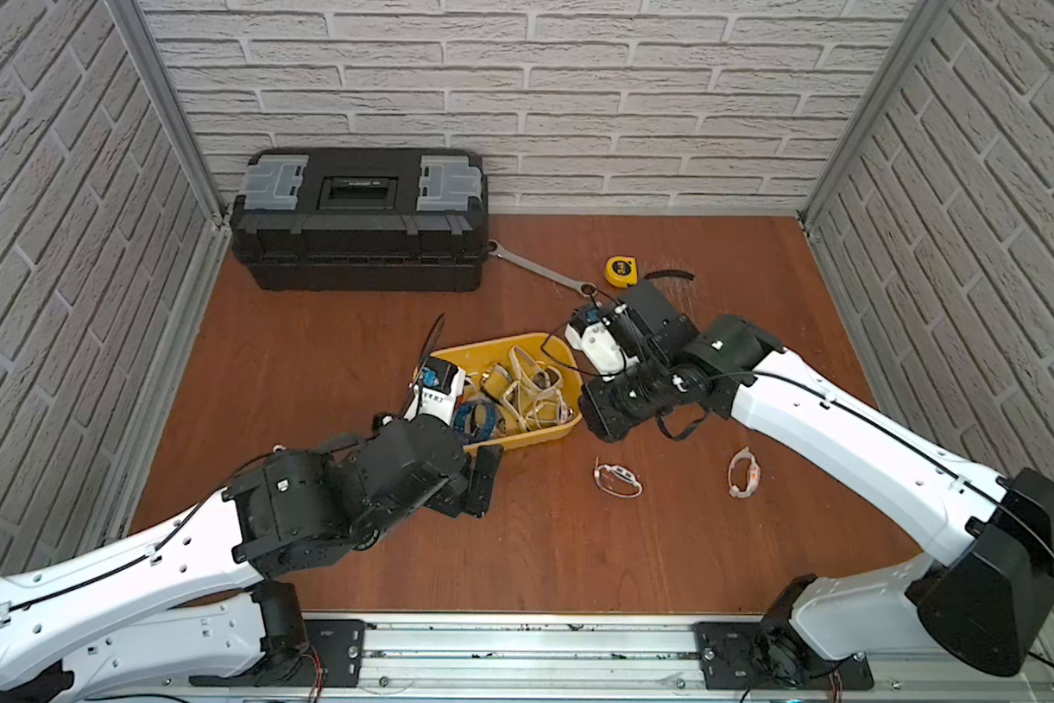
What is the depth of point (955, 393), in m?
0.893
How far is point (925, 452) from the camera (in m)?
0.459
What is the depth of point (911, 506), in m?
0.446
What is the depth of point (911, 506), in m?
0.446
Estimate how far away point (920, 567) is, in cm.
51.6
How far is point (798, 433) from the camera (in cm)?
50.4
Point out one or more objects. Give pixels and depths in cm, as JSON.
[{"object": "beige strap watch", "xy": [537, 387], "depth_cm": 95.4}, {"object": "silver combination wrench", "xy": [496, 249], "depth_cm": 116.2}, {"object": "black grey toolbox", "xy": [329, 218], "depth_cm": 97.8}, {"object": "yellow tape measure", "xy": [621, 270], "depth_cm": 111.0}]
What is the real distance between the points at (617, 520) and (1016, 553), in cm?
51.1
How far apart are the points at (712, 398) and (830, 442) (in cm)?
9.8
